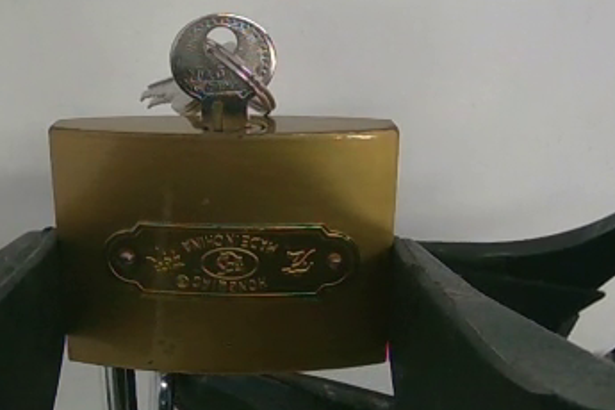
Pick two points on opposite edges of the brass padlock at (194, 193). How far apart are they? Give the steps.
True span ~ 6.5 cm
Edges: (54, 193), (394, 193)
Span in pixels = 394 - 54 = 340 px
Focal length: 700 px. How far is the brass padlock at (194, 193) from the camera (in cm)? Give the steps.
Depth = focal length * true span / span in pixels = 700 * 6.5 / 340 = 13.4 cm
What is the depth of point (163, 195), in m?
0.130
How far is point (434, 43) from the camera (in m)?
0.390
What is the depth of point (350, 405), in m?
0.177
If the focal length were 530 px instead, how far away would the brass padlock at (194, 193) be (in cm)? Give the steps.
Depth = focal length * true span / span in pixels = 530 * 6.5 / 340 = 10.1 cm
